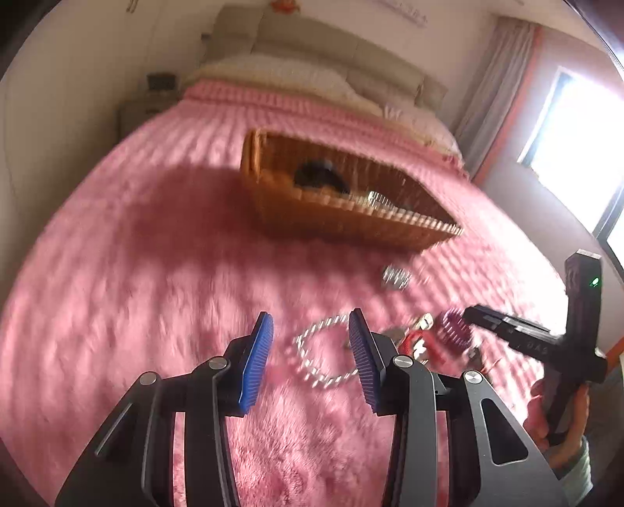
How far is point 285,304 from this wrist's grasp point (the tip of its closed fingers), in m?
0.054

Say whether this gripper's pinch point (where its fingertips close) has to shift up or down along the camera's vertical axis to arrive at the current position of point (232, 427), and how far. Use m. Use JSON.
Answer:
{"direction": "down", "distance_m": 0.060}

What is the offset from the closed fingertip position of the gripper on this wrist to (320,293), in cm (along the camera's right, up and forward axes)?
(0.7, 0.5, 7.1)

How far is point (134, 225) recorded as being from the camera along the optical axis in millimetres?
182

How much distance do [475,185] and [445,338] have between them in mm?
2209

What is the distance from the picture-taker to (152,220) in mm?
194

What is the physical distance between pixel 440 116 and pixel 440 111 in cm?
4.4

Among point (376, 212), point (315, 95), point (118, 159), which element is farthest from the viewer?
point (315, 95)

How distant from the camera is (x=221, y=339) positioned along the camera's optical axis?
0.143m

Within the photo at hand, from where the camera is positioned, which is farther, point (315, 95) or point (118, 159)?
point (315, 95)

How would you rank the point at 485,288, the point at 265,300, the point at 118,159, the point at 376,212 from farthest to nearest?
the point at 485,288
the point at 118,159
the point at 376,212
the point at 265,300

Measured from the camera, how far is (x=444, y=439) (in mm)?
127

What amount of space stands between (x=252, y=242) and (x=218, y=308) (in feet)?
0.254

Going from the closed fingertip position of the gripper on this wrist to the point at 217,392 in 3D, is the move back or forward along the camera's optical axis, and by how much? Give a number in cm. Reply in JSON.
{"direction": "back", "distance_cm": 6.7}

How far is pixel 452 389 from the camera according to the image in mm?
63

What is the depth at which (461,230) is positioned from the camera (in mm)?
273

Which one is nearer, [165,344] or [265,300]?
[165,344]

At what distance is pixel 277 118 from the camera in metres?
0.646

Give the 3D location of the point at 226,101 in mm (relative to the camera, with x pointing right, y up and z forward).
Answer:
(-291, 534, 652)

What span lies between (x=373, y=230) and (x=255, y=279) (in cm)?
13.1

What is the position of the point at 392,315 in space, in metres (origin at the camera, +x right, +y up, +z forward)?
(0.075, -0.053, 0.211)

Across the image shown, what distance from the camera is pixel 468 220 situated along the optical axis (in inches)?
21.22

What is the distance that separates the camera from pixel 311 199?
193 mm

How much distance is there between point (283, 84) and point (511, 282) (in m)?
1.089

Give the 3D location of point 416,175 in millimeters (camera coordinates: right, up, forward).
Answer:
(323, 258, 664)

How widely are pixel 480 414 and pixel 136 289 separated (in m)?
0.204

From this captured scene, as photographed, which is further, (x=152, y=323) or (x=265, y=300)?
(x=265, y=300)
